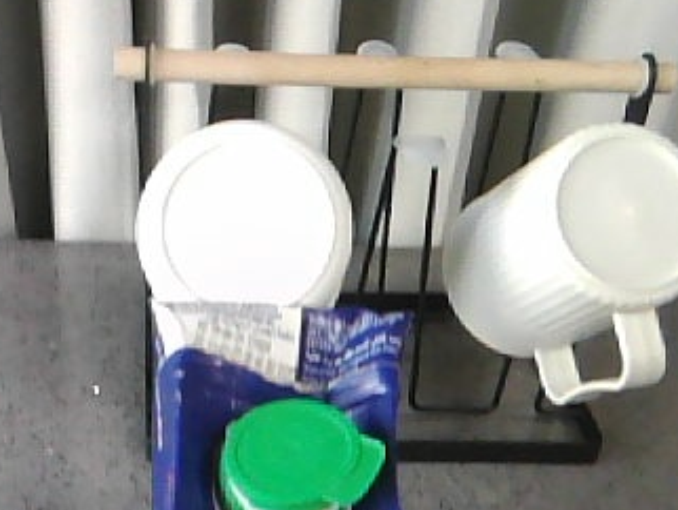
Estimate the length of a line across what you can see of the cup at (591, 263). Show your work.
Physical size ≈ 9.8 cm
Endpoints: (524, 167), (664, 368)
Size in the image = sqrt((664 - 524)^2 + (368 - 167)^2) = 245 px
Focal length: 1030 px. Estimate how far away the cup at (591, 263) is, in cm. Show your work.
Distance = focal length * physical size / size in the image = 1030 * 9.8 / 245 = 41.2 cm
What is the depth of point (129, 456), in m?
0.49
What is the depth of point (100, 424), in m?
0.51
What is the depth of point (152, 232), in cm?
40.1
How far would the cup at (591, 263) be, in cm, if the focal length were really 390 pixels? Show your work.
Distance = focal length * physical size / size in the image = 390 * 9.8 / 245 = 15.6 cm
